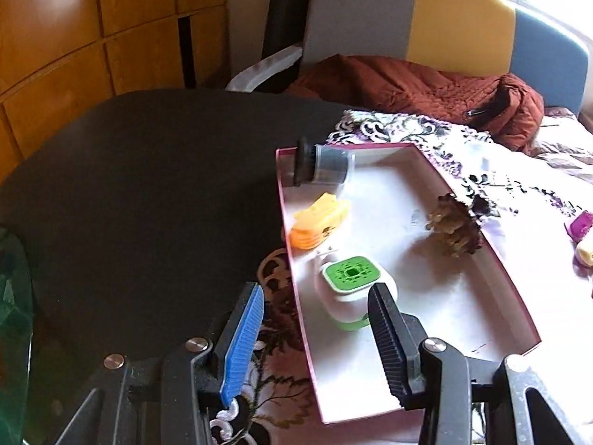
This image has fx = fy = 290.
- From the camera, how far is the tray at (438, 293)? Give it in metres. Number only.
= 0.238
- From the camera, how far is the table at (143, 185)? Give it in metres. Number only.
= 0.339
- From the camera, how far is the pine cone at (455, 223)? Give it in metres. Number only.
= 0.239
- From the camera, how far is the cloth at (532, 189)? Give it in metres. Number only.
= 0.376
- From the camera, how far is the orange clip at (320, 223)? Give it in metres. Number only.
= 0.264
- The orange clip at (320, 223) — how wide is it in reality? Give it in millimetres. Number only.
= 35
